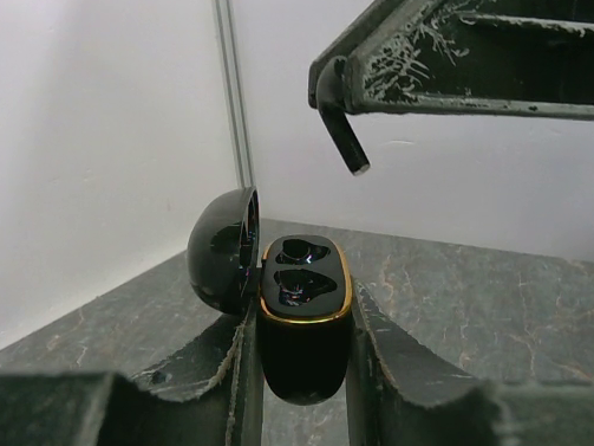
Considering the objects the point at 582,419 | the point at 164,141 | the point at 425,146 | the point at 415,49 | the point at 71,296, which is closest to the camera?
the point at 582,419

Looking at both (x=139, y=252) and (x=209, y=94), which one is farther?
(x=209, y=94)

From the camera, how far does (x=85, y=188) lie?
2.425 feet

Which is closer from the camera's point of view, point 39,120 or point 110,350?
point 110,350

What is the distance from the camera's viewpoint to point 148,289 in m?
0.75

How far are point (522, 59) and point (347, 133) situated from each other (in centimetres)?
5.3

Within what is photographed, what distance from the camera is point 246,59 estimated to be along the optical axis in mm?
949

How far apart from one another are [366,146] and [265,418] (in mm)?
553

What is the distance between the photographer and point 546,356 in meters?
0.49

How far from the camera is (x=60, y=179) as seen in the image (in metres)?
0.70

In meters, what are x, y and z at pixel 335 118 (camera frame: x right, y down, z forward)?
(0.011, -0.028, 0.125)

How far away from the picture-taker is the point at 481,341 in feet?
1.74

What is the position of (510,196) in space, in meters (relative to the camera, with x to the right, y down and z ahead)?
(0.354, -0.043, 0.752)

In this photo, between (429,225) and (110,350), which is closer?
(110,350)

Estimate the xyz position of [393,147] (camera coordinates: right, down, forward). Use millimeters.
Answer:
(176, -137, 836)

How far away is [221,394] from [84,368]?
0.57 m

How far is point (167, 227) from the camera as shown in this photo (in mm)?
887

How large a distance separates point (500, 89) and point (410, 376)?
3.45 inches

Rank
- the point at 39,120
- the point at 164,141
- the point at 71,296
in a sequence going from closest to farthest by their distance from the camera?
the point at 39,120 → the point at 71,296 → the point at 164,141

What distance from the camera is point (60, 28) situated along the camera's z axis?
678 mm

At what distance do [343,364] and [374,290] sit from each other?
1.841 ft

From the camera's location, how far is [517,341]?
0.52 metres

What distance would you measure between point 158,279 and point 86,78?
333 mm
